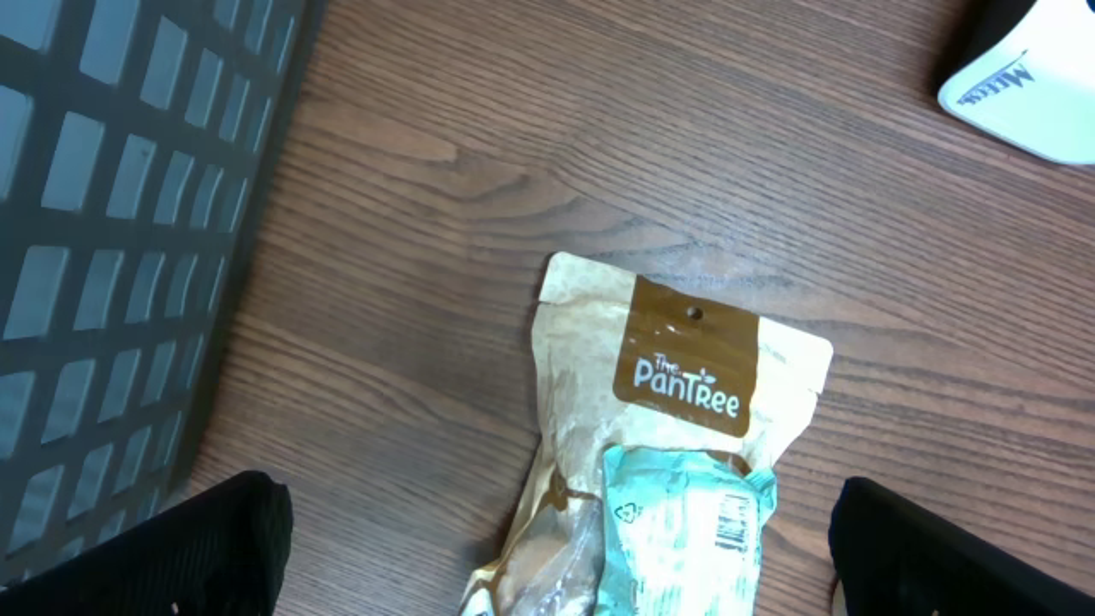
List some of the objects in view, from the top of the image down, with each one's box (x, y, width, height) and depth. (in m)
- gray plastic basket: [0, 0, 322, 583], 0.169 m
- white plastic device: [938, 0, 157, 164], 0.245 m
- brown plastic food bag: [460, 253, 372, 363], 0.257 m
- teal plastic packet: [594, 447, 183, 169], 0.234 m

